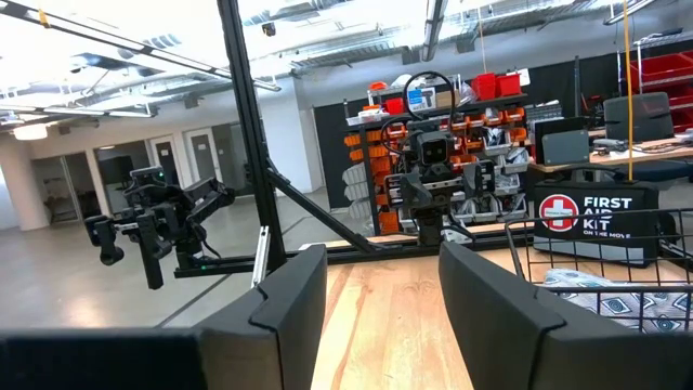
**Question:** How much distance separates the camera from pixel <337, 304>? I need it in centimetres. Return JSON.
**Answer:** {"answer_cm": 59.2}

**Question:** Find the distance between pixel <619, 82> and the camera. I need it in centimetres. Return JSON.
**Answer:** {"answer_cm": 423.4}

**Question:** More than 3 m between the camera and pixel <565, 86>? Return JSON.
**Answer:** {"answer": true}

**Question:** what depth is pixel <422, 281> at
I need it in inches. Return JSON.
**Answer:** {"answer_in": 24.6}

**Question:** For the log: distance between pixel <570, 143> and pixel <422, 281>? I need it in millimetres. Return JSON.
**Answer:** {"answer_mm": 1827}

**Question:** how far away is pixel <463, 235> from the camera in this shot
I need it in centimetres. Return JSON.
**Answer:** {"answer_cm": 75.6}

